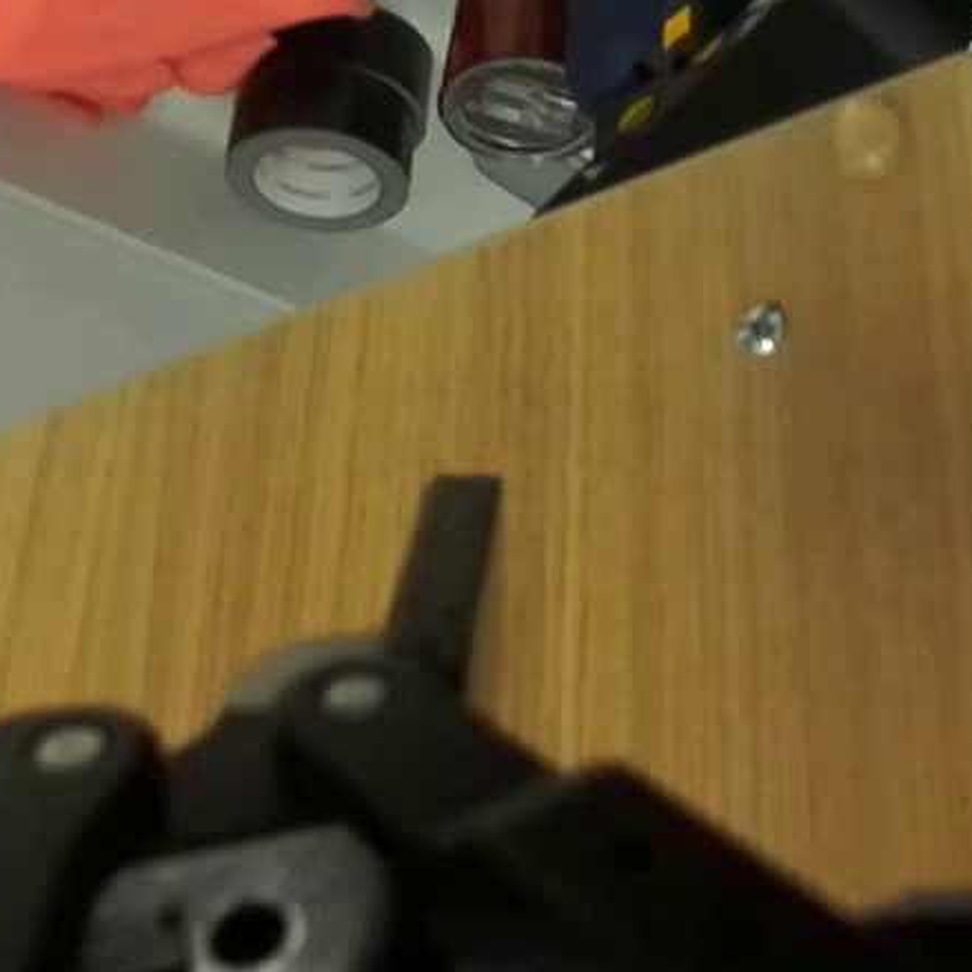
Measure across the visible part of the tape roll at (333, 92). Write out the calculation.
True size ≈ 14.1 cm
Edge pixels: (309, 228), (347, 20)
Size in the image = sqrt((347 - 309)^2 + (228 - 20)^2) = 211 px
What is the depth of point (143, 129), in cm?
111.6
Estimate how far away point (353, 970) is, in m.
0.115
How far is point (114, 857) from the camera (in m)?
0.101
